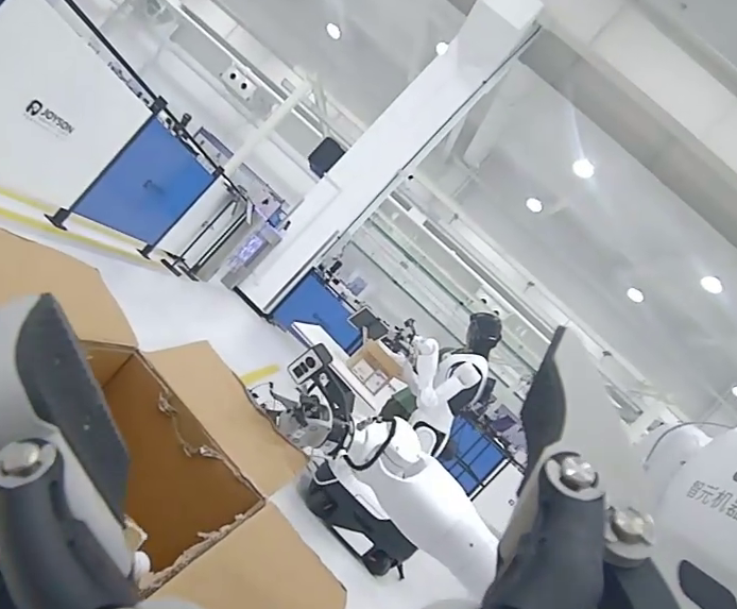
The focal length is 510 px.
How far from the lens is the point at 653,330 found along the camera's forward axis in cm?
693.1

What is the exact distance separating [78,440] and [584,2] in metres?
5.604

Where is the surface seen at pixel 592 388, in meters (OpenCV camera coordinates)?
(0.045, 0.017, 0.109)

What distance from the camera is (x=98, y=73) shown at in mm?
2694

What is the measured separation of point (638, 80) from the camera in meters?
4.610

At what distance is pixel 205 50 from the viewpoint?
7.032m

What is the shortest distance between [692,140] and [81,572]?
564.9 centimetres

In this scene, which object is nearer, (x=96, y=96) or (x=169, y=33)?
(x=96, y=96)

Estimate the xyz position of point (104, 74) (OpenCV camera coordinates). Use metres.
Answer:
(-1.504, -1.321, 2.735)

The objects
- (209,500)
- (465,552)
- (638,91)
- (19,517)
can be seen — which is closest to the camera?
(19,517)

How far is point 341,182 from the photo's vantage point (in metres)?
5.557

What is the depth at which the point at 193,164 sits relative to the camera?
3.999 m

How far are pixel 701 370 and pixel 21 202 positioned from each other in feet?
25.029

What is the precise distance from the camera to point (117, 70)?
9.070 ft

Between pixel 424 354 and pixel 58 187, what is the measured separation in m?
2.609

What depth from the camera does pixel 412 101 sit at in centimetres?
531.1

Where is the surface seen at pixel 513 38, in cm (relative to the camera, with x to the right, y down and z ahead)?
(122.4, -226.0, 446.3)

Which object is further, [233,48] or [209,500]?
[233,48]

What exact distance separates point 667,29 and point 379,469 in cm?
536.3

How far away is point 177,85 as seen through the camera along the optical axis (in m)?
6.952

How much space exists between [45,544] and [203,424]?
484 mm

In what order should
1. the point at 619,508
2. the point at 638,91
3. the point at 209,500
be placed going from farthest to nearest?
the point at 638,91
the point at 209,500
the point at 619,508

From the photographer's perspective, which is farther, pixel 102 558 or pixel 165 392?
pixel 165 392
